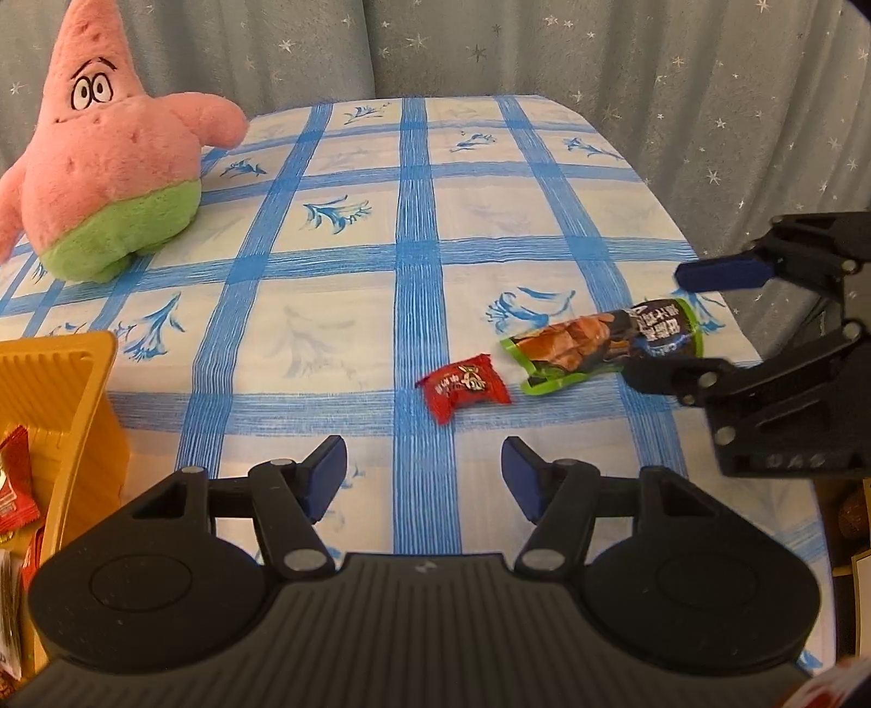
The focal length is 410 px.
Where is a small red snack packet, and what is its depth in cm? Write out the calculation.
Position in the image: (467, 382)
Edges: (425, 401), (500, 377)
Size in the image = √((500 - 425)² + (401 - 377)²) = 79 px
Actual size ≈ 3.7 cm
Distance from the camera = focal length · actual size / size in the image = 410 · 3.7 / 79 = 19.2 cm
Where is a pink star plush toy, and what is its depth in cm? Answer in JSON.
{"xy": [104, 183], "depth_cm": 18.9}
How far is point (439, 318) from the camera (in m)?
0.222
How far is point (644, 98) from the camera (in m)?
0.500
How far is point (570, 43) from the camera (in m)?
0.413
